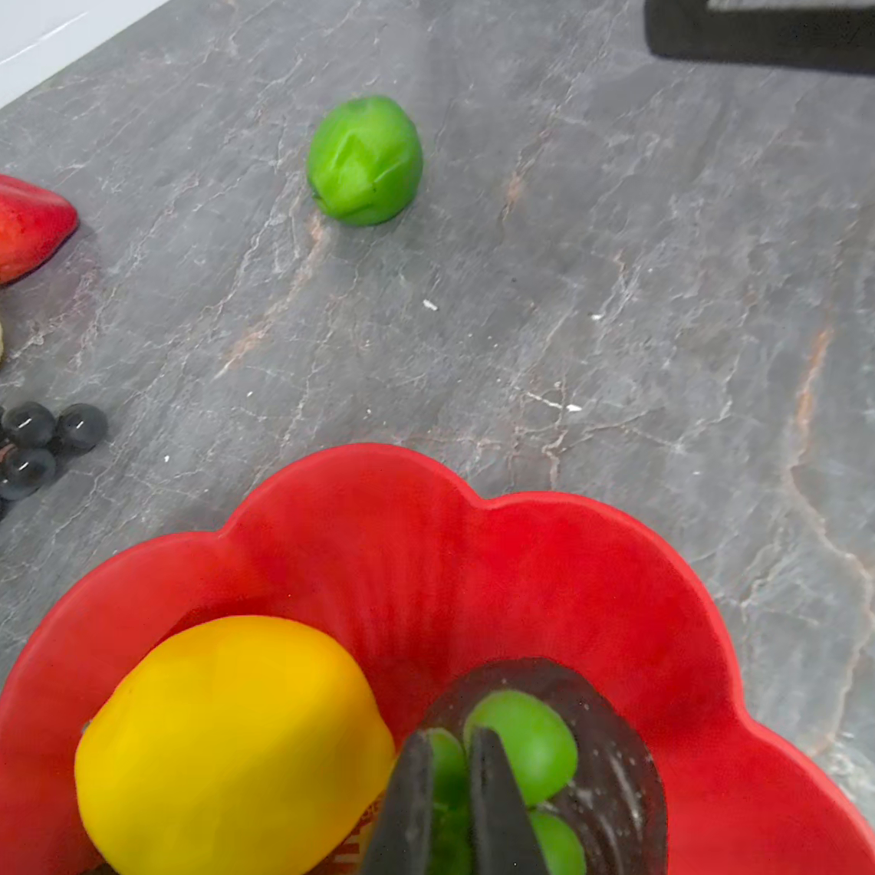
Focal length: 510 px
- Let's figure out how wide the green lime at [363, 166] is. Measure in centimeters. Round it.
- About 6 centimeters, judging by the image.
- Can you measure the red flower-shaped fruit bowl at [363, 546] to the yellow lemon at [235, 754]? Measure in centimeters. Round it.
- Straight line: 7 centimeters.
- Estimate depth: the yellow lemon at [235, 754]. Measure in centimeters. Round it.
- The yellow lemon at [235, 754] sits about 13 centimeters away.
